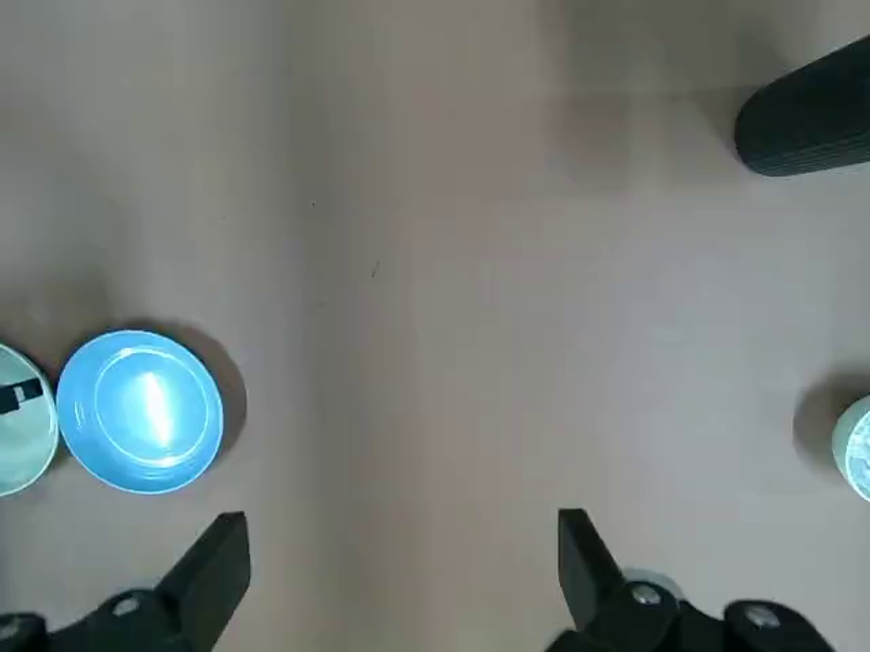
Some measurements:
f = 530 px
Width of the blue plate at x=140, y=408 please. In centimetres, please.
Maybe 19.3 centimetres.
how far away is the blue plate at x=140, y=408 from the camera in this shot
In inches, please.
It's about 24.8 inches away.
